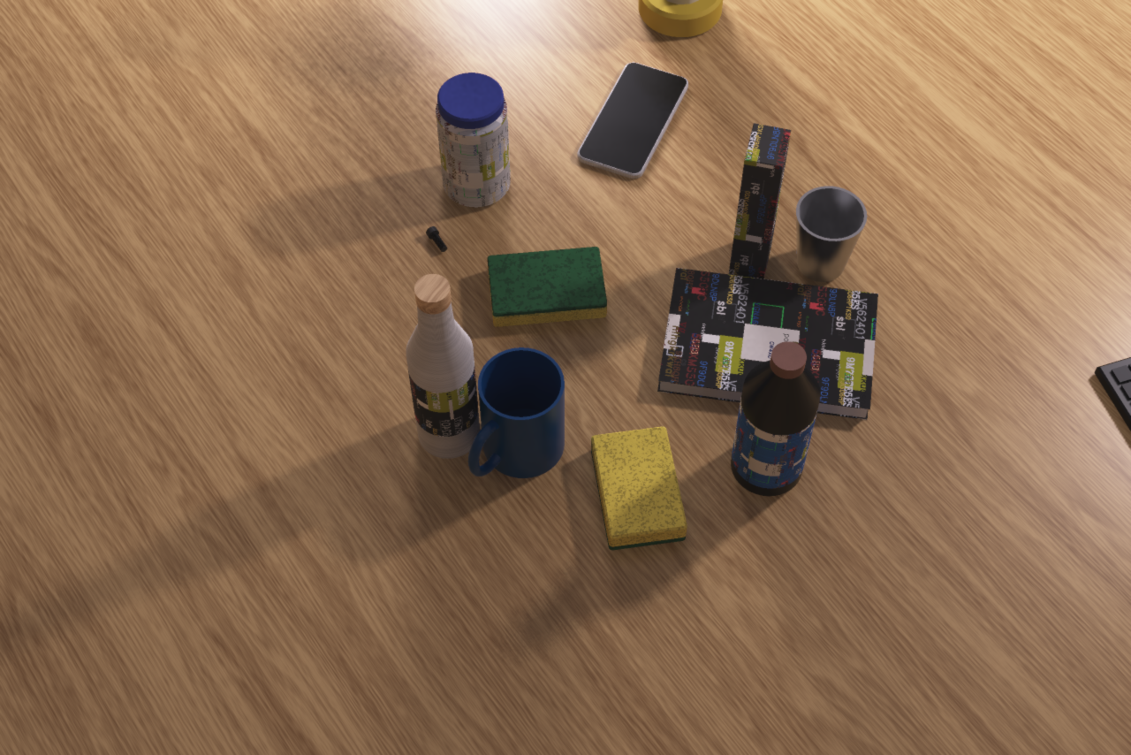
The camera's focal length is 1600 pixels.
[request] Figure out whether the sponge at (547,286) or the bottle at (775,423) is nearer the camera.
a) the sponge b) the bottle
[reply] b
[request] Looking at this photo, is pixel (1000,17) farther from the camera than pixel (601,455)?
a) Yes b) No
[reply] a
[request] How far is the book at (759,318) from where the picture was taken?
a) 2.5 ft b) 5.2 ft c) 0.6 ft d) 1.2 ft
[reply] b
